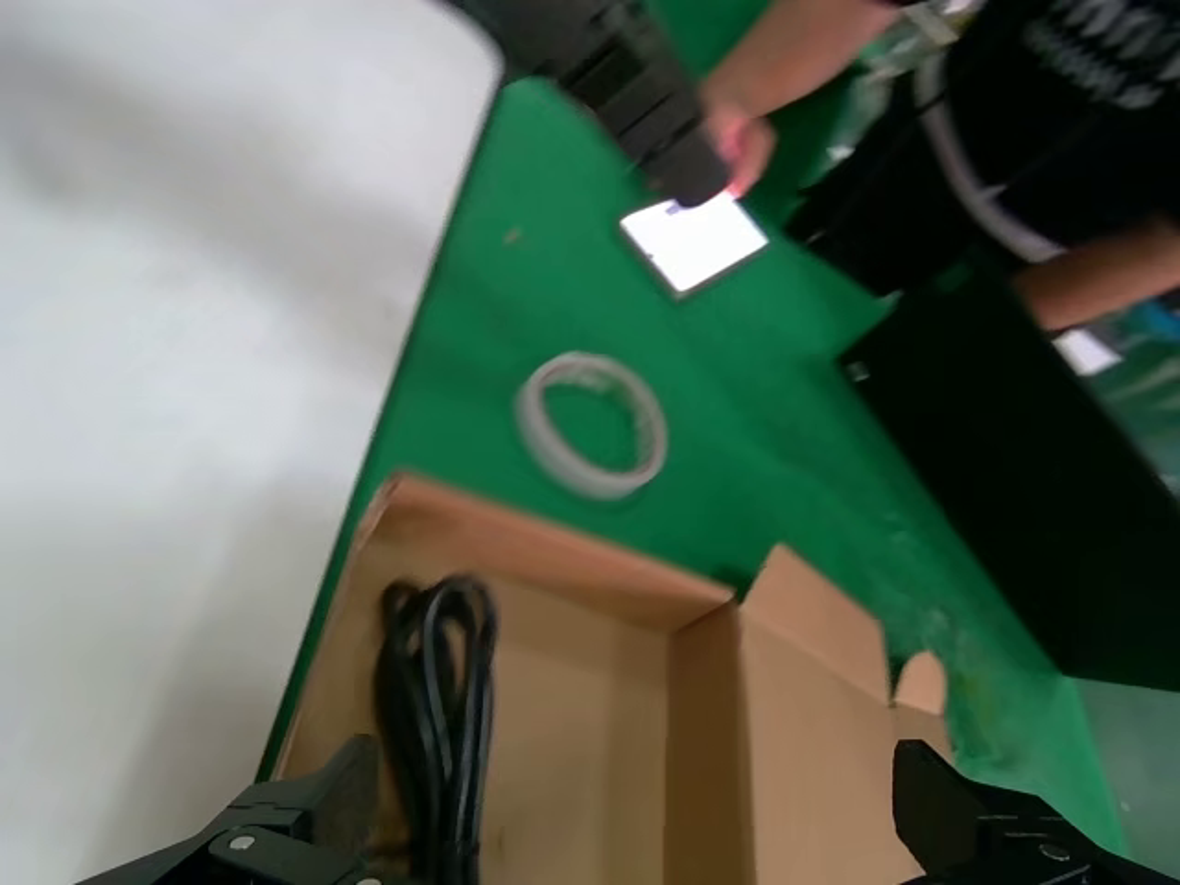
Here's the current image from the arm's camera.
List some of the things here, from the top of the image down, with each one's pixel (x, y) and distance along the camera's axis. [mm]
- white tape roll: [565, 465]; 392 mm
- black box: [1061, 507]; 505 mm
- black coiled cable: [434, 664]; 291 mm
- cardboard box: [651, 727]; 355 mm

